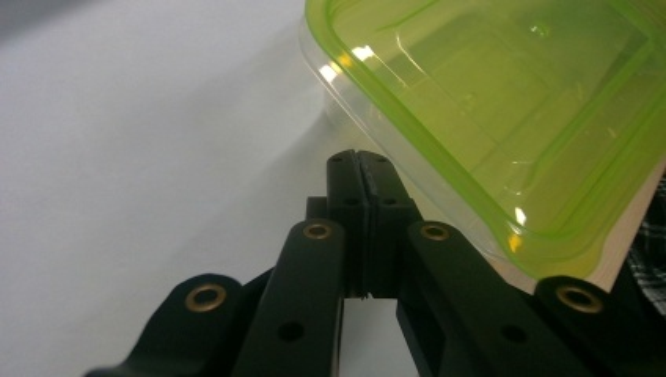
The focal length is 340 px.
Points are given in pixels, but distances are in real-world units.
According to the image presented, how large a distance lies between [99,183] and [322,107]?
0.094 meters

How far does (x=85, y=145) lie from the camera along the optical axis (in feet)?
0.428

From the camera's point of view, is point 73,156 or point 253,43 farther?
point 253,43

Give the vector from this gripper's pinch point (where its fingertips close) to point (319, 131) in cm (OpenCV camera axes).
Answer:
(-1.6, -2.7, 3.8)

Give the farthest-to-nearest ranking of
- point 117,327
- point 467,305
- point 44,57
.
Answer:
point 44,57 > point 117,327 > point 467,305

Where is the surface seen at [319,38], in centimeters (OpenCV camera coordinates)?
(-0.7, -7.3, 16.5)

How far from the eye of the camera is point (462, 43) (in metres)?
0.181

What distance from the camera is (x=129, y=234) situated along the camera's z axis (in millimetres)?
120

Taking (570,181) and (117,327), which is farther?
(570,181)

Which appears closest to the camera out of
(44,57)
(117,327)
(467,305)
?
(467,305)

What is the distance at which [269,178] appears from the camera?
0.450ft

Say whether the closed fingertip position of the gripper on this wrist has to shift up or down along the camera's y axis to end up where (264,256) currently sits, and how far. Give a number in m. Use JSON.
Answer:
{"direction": "down", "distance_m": 0.023}

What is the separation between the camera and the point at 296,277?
6.4 cm

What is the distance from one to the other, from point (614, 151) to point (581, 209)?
0.146 feet

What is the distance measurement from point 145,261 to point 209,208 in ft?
0.092

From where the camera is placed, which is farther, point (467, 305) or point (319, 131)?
point (319, 131)

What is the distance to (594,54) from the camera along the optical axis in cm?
18.9

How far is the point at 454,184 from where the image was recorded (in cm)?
13.5

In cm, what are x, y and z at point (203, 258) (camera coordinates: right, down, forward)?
(-4.6, 2.5, 12.1)

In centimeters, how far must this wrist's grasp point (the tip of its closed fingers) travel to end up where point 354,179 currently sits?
1.4

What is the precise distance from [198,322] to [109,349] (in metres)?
0.075

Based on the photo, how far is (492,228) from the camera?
128mm

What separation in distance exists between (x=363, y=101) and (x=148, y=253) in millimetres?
106

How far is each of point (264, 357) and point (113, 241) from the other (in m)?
0.098

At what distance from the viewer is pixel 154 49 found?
6.00 inches

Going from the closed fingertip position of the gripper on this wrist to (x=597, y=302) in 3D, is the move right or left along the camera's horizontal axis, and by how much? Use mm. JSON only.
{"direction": "right", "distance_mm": 37}

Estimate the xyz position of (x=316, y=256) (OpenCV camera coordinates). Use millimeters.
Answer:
(-3, 14, 70)
